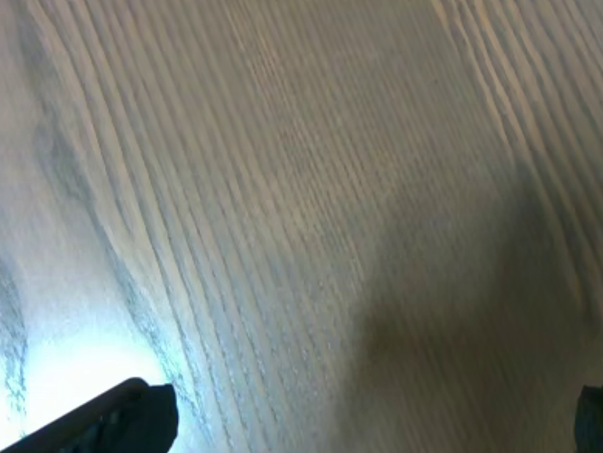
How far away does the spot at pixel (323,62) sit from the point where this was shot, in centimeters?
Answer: 25.6 centimeters.
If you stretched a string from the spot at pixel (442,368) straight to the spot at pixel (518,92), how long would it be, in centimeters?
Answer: 14.9 centimeters.
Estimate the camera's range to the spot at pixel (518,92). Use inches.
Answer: 10.0 inches.
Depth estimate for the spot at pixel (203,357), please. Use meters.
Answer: 0.228 meters.
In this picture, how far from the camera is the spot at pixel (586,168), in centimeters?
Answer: 24.7 centimeters.
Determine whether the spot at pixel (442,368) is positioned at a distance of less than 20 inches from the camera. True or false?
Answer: True.
